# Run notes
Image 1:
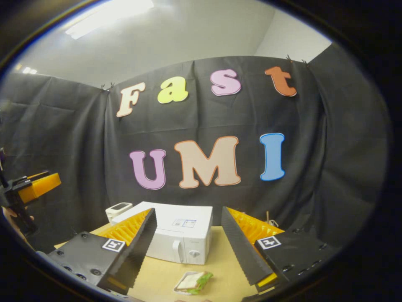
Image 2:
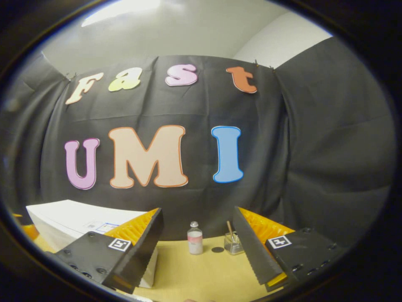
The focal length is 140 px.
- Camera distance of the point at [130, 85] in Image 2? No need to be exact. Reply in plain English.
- 64 cm or so.
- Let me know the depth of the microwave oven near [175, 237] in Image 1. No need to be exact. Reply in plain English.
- Maybe 38 cm.
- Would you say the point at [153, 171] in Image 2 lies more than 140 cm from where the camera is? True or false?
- false
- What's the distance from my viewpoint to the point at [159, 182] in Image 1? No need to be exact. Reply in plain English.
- It's 82 cm away.
